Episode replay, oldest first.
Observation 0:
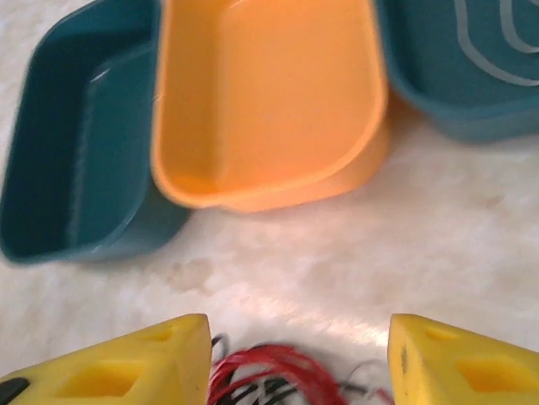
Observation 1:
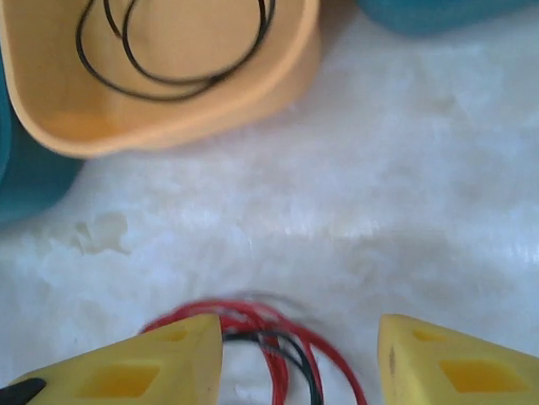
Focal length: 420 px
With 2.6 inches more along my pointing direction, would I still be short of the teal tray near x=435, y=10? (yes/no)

yes

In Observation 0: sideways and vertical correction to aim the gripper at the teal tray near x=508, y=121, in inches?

right: 4 inches and up: 0 inches

